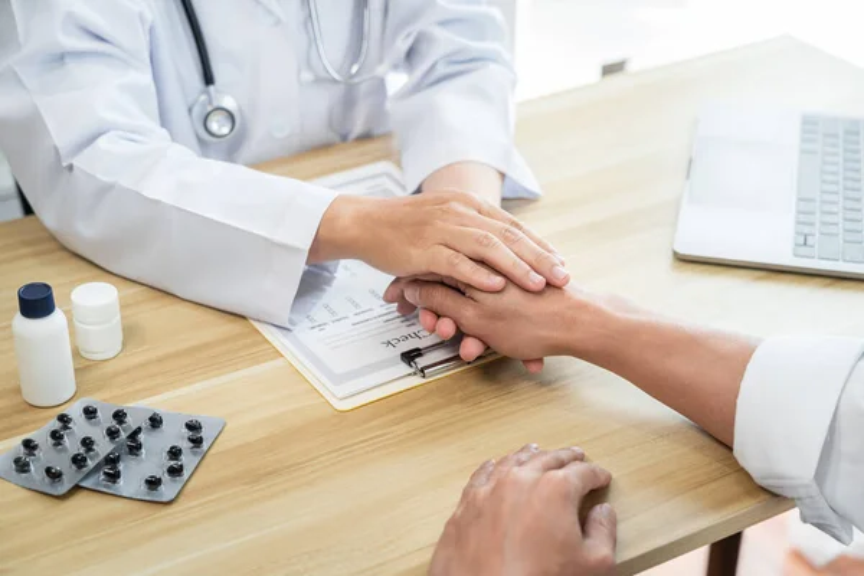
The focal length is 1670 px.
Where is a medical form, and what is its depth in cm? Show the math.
Location: (354, 316)
Edges: (352, 402), (357, 169)
Apparent span = √((357 - 352)² + (402 - 169)²) = 233 px
Physical span ≈ 17.9 cm
Depth = focal length · physical span / apparent span = 1670 · 17.9 / 233 = 128.3 cm
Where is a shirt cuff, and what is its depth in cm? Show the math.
Location: (294, 252)
Edges: (270, 323), (317, 186)
Apparent span = √((317 - 270)² + (323 - 186)²) = 145 px
Physical span ≈ 11.2 cm
Depth = focal length · physical span / apparent span = 1670 · 11.2 / 145 = 129.0 cm
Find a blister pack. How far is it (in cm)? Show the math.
Location: (156, 457)
Edges: (90, 488), (222, 419)
Apparent span = √((222 - 90)² + (488 - 419)²) = 149 px
Physical span ≈ 10.2 cm
Depth = focal length · physical span / apparent span = 1670 · 10.2 / 149 = 114.3 cm
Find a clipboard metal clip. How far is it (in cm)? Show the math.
Location: (432, 365)
Edges: (402, 360), (464, 360)
Apparent span = 464 - 402 = 62 px
Physical span ≈ 4.6 cm
Depth = focal length · physical span / apparent span = 1670 · 4.6 / 62 = 123.9 cm
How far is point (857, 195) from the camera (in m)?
1.418
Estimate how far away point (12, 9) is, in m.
1.325
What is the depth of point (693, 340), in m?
1.202
